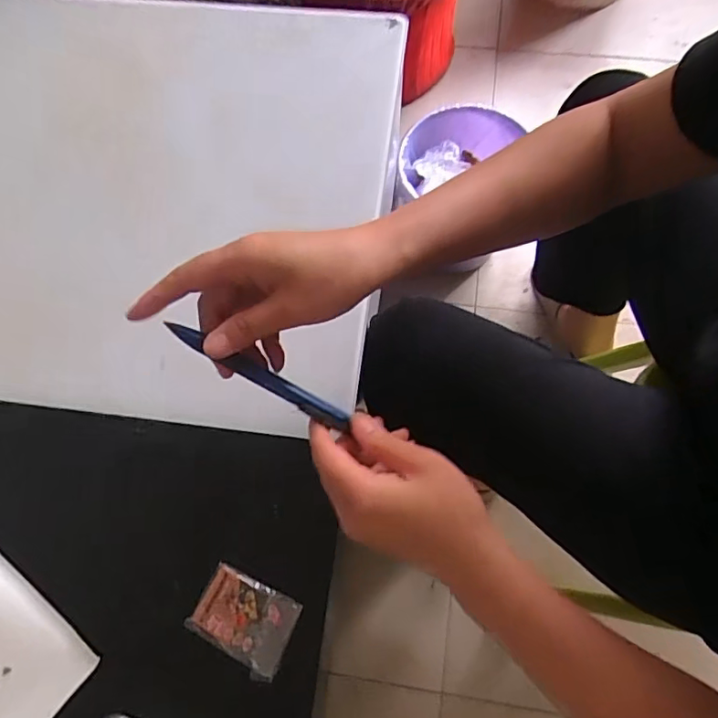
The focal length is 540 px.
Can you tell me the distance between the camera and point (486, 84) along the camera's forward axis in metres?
1.209

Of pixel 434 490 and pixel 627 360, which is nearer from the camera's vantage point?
pixel 434 490

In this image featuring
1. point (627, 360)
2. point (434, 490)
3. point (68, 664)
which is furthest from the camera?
point (627, 360)

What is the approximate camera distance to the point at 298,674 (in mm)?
429

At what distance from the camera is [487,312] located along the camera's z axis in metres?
0.975

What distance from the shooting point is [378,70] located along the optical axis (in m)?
0.683

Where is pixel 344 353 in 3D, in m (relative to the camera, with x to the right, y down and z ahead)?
(-0.012, -0.004, 0.476)

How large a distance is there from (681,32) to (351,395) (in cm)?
124.9

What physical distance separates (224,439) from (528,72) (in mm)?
1116

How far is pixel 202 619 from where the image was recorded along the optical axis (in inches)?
16.57

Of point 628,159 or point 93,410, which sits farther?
point 93,410

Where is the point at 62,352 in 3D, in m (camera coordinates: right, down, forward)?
(-0.277, -0.006, 0.506)

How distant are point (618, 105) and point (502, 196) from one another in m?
0.095

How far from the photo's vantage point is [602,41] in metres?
1.192

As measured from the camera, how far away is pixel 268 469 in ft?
1.563

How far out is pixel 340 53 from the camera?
671mm

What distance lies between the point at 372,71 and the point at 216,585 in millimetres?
612

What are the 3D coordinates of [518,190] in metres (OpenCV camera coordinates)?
(0.101, -0.107, 0.345)

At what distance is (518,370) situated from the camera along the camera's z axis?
1.643 feet

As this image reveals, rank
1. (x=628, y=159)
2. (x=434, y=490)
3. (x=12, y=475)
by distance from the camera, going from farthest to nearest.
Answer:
(x=12, y=475), (x=628, y=159), (x=434, y=490)

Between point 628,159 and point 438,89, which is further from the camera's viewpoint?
point 438,89

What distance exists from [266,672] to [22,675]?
0.610ft

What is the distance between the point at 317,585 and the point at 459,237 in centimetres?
30.2
